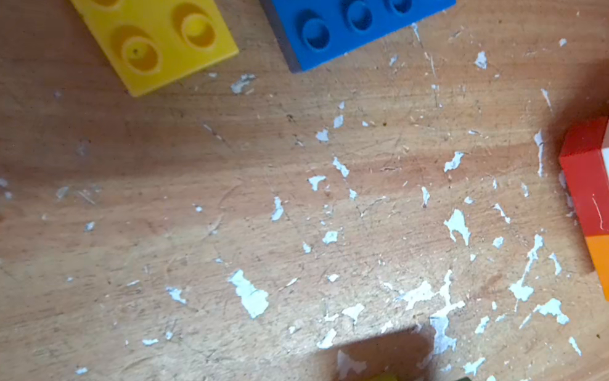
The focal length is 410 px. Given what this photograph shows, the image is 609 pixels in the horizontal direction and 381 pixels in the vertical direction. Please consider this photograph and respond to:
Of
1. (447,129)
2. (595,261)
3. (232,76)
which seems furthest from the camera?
(595,261)

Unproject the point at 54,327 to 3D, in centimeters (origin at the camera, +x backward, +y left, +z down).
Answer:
(-16.1, 7.7, 4.2)

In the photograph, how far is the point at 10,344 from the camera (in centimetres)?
16.0

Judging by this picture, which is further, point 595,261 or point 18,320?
point 595,261

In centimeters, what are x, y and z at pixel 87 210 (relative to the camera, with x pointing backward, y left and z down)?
(-15.7, 6.5, 0.7)

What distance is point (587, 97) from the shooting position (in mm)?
193

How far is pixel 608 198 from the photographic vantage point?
17.8 centimetres

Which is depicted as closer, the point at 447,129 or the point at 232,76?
the point at 232,76

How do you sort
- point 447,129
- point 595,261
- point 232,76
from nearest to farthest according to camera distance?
point 232,76, point 447,129, point 595,261

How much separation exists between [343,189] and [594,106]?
0.147m

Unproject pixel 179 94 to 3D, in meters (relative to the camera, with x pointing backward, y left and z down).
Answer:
(-0.157, 0.038, -0.029)

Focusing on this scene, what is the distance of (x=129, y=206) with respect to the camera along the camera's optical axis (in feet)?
0.524

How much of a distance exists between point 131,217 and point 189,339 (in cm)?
4.7

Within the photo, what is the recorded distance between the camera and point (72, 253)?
15.9 centimetres

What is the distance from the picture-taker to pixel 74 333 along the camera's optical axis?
16.3cm

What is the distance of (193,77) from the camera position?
0.157 m

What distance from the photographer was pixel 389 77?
0.170 metres

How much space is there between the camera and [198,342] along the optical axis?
0.565ft

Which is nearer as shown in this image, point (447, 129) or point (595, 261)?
point (447, 129)

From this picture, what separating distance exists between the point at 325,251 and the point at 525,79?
0.122 meters

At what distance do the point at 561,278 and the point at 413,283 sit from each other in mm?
100

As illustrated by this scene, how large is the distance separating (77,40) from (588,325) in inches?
11.03

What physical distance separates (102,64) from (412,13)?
0.099 metres
